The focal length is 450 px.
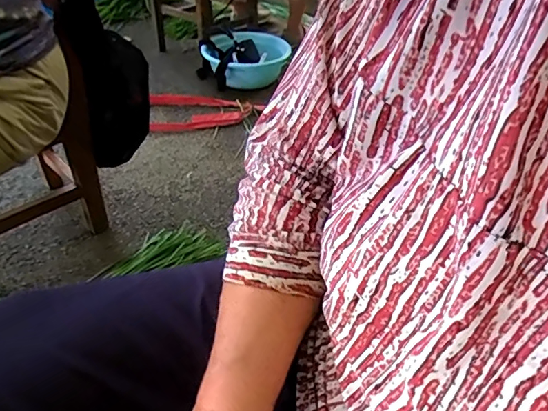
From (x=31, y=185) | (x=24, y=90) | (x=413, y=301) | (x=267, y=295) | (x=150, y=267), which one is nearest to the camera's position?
(x=413, y=301)

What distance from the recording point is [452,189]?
0.187 meters

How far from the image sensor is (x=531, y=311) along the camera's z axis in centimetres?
18.3

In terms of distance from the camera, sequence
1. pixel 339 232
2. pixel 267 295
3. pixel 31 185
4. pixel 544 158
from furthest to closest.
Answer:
pixel 31 185, pixel 267 295, pixel 339 232, pixel 544 158

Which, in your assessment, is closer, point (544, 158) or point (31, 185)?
point (544, 158)

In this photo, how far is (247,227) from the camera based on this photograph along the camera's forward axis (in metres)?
0.292

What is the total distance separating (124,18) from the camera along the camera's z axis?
7.730 feet

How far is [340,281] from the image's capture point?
0.240 metres

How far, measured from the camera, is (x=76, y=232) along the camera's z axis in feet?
3.479

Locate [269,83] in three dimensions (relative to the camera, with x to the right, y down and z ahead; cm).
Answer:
(-1.8, -45.5, 169.5)

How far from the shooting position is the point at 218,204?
3.687 ft

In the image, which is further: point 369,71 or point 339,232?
point 339,232

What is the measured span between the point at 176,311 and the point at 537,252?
0.239 meters

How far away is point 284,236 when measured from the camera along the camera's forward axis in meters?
0.282

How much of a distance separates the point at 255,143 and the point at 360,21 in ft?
0.398

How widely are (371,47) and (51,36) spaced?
0.686 metres

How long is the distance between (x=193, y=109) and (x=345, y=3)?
136.0 centimetres

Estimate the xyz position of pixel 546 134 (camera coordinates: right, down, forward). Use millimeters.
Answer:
(96, -25, 160)

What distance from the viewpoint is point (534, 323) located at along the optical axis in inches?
7.26

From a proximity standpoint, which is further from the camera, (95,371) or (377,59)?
(95,371)

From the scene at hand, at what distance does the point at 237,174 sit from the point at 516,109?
3.575 ft

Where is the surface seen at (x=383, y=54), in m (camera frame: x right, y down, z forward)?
(0.050, -0.069, 0.208)

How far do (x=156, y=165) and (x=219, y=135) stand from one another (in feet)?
0.726
